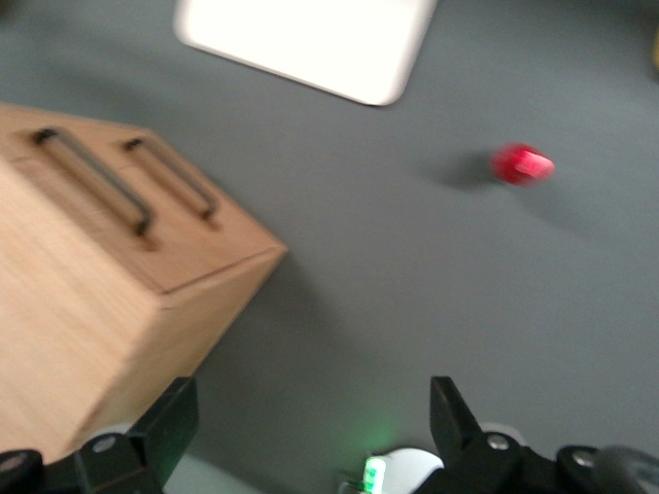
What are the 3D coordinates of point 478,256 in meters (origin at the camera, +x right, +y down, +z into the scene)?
(0.229, 0.015, 0.630)

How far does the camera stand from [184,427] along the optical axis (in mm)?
131

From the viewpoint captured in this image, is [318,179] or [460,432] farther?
[318,179]

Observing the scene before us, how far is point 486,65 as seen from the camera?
573 mm

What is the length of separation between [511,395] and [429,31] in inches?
23.45

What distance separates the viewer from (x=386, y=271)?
2.196ft

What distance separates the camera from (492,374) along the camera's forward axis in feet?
2.17

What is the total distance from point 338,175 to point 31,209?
41.5 cm

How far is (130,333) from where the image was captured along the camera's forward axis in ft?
1.29

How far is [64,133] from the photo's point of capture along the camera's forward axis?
0.50 meters

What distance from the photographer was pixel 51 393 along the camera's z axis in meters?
0.44

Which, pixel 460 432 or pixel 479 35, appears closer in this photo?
pixel 460 432

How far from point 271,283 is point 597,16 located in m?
0.63

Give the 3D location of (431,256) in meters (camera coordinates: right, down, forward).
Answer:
(0.159, 0.015, 0.647)

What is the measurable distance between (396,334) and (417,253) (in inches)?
5.86

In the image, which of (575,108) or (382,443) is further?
(382,443)

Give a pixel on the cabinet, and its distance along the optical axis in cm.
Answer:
[93, 330], 40.4 cm

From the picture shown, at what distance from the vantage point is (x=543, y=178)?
58.5cm
